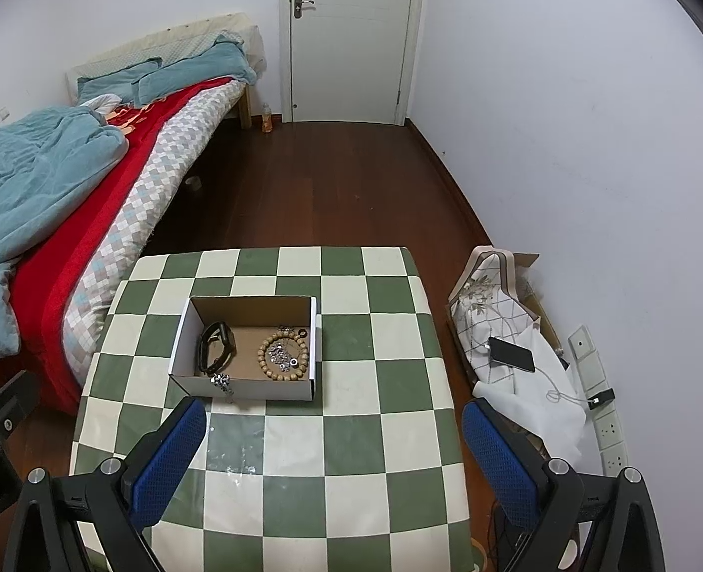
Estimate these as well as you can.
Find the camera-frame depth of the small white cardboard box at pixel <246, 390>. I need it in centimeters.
34.8 cm
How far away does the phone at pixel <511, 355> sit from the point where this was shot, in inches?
28.9 in
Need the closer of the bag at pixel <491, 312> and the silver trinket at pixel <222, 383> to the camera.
the silver trinket
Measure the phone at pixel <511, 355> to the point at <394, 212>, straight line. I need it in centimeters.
89.7 cm
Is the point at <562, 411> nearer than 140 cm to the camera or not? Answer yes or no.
yes
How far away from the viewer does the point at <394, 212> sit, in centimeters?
142.6 cm
